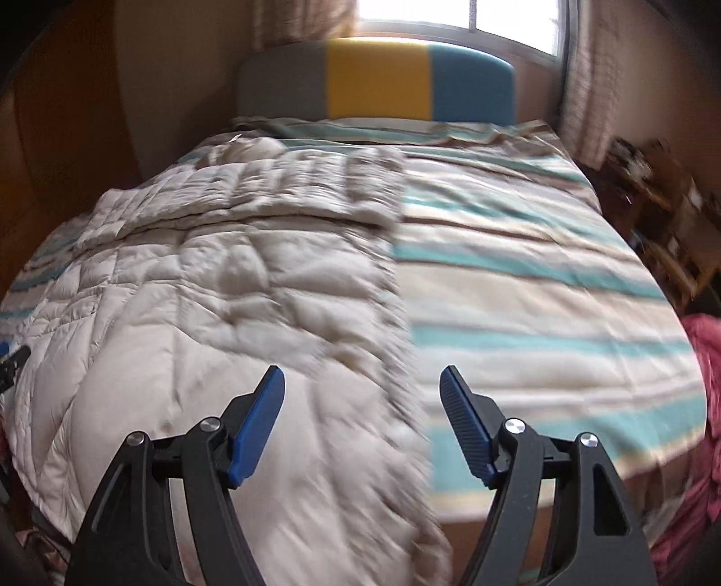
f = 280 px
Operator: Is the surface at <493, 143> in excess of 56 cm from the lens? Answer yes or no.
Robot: yes
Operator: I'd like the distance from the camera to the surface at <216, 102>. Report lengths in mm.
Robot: 1002
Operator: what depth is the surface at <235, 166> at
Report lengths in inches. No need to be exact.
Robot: 13
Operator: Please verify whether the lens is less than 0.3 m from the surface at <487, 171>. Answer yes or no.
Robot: no
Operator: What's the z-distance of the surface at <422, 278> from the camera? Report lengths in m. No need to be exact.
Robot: 0.26
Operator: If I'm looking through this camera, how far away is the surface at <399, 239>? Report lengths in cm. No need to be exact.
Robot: 30
